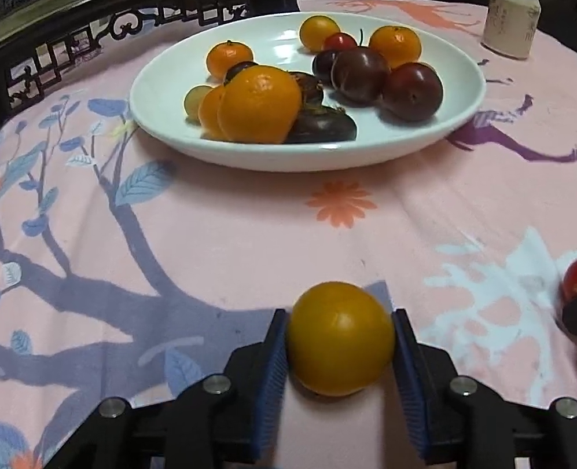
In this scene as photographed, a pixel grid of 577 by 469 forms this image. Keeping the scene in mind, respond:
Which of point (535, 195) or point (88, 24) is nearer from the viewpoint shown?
point (535, 195)

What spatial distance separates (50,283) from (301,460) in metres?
0.15

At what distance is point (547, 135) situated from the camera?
215 mm

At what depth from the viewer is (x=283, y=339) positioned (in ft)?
0.36

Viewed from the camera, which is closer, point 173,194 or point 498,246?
point 498,246

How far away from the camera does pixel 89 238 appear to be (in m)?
0.17

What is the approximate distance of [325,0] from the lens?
1.524ft

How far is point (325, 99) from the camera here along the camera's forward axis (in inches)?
9.33

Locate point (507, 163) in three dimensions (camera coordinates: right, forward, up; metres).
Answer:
(0.141, 0.197, 0.047)

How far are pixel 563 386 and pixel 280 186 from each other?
16.9cm

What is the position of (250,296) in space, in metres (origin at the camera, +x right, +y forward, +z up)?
(-0.016, 0.146, -0.026)

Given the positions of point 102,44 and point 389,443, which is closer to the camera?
point 389,443

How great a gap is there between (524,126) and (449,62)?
8.0 cm

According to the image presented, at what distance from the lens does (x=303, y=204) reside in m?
0.18

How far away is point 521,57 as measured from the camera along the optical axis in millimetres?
323

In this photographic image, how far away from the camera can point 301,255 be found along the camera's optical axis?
159mm

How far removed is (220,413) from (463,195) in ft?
0.54
